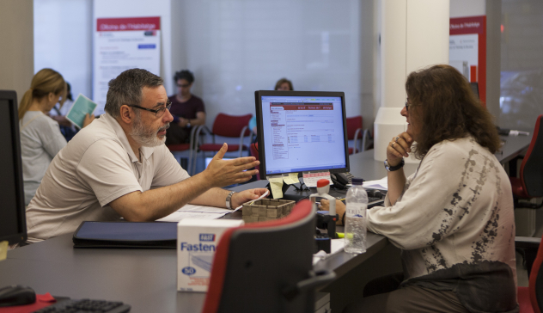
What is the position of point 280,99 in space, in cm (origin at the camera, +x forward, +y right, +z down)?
(187, 4, -22)

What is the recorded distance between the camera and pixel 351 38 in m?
6.43

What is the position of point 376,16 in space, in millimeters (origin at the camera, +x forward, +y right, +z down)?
(6305, 1381, -1832)

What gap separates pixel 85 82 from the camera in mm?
7418

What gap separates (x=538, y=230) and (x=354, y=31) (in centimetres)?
339

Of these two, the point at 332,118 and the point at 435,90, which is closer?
the point at 435,90

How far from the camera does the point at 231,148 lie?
235 inches

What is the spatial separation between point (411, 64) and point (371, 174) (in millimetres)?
1009

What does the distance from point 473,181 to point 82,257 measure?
1092mm

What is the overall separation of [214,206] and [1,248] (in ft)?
3.32

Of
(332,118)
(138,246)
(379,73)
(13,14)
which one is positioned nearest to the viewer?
(138,246)

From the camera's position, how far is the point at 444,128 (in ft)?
4.73

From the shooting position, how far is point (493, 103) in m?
5.99

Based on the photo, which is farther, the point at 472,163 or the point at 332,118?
the point at 332,118

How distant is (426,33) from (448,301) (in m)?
2.24

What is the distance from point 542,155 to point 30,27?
12.7 feet

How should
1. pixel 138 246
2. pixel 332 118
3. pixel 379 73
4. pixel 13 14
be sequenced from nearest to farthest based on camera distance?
pixel 138 246, pixel 332 118, pixel 13 14, pixel 379 73

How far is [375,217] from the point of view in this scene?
56.3 inches

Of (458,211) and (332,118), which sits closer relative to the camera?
(458,211)

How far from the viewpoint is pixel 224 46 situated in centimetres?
702

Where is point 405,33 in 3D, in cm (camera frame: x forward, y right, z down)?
(321, 90, -83)

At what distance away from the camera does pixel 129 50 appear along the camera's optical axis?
7020mm

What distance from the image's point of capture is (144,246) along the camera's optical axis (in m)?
1.34
